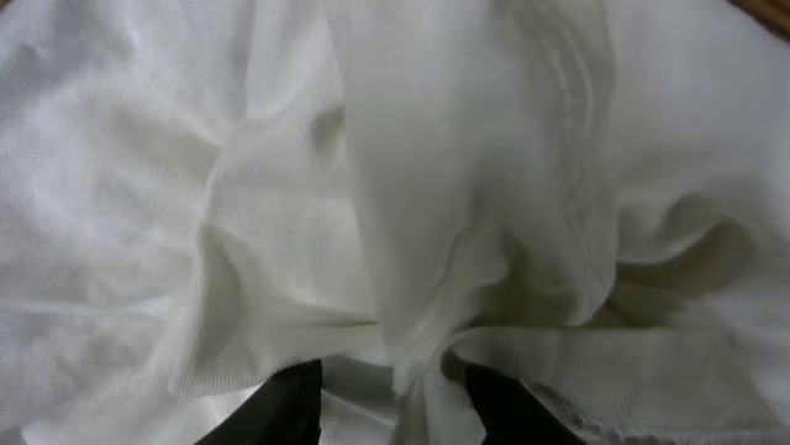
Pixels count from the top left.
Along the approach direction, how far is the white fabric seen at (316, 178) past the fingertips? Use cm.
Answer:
1.5 cm
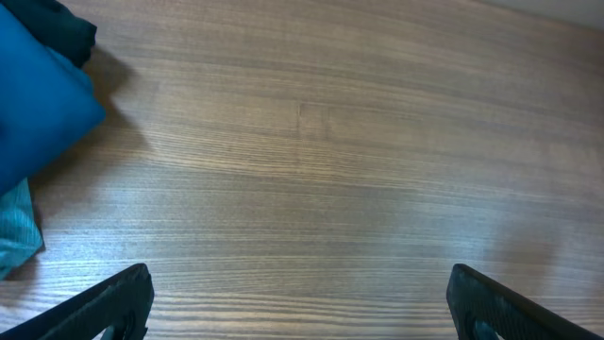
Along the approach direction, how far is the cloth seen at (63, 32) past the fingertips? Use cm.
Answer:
22.4 cm
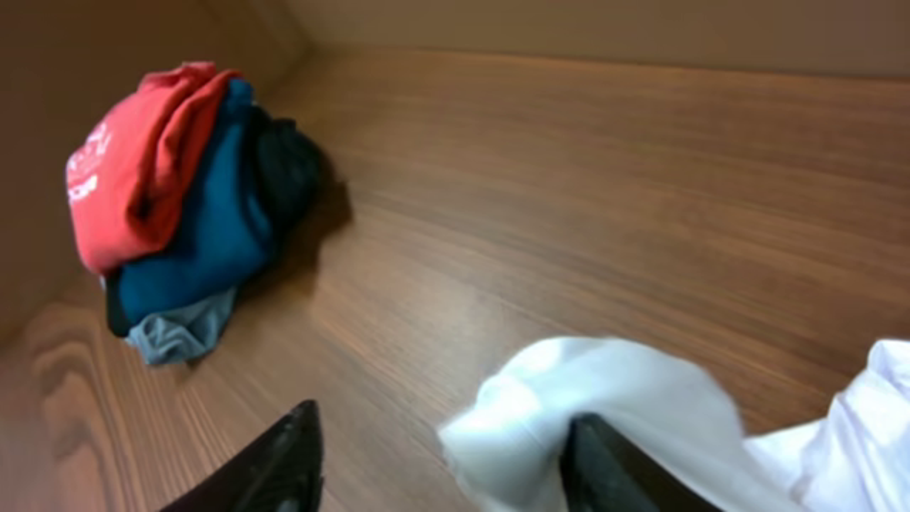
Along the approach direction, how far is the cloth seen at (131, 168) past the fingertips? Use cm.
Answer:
32.6 cm
